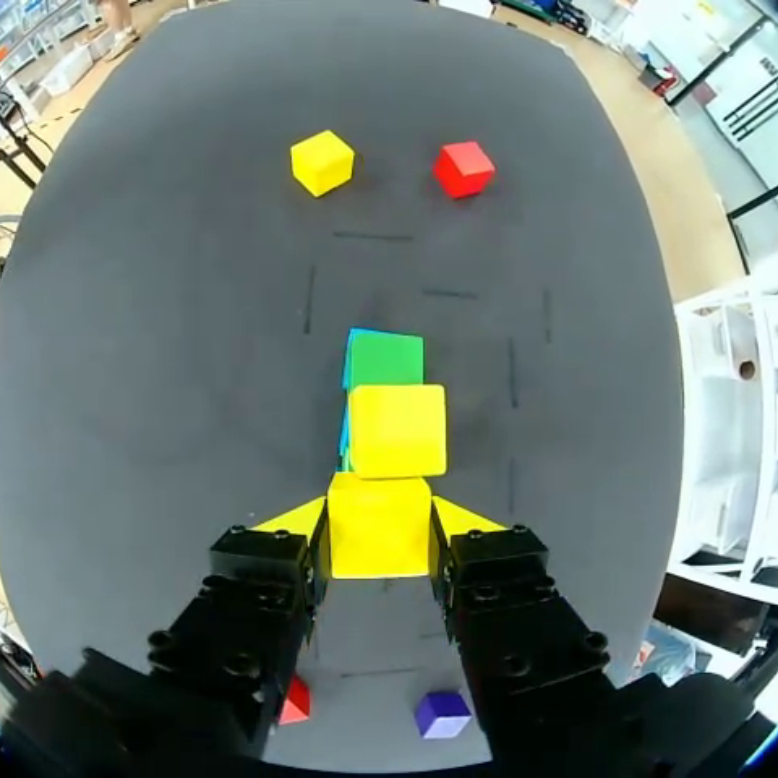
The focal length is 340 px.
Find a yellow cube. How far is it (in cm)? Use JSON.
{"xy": [397, 422], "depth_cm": 10.8}
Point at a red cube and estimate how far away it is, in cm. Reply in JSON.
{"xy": [465, 169], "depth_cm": 19.7}
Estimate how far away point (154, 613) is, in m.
0.151
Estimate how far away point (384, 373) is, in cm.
14.1
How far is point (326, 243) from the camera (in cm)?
20.3
